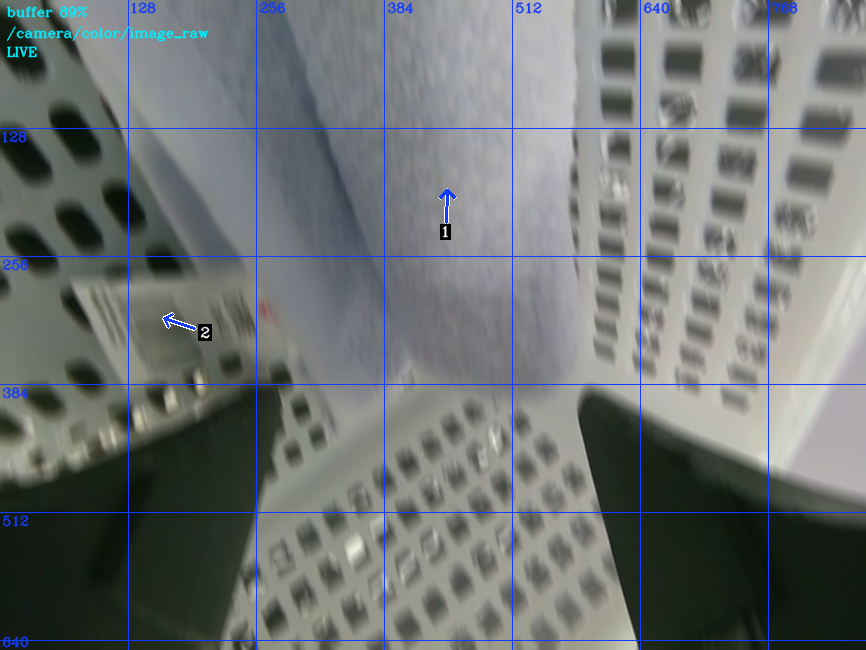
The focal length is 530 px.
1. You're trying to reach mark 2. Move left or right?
left
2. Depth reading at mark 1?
around 8.8 centimeters
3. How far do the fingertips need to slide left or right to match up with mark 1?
0.4 centimeters right
